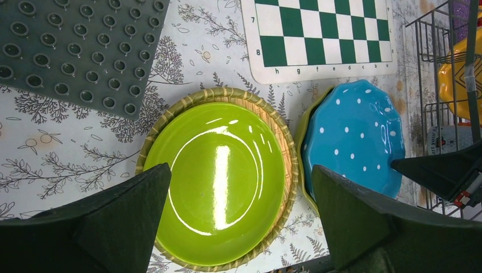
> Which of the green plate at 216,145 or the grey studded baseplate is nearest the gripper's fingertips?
the green plate
